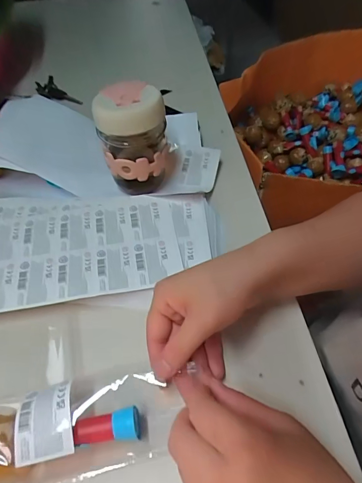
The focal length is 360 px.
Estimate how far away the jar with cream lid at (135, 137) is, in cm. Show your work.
Edge pixels: (122, 81), (139, 195)
True span ≈ 13.9 cm
Span in pixels = √((139 - 122)² + (195 - 81)²) = 115 px
Distance = focal length × true span / span in pixels = 360 × 13.9 / 115 = 43.5 cm
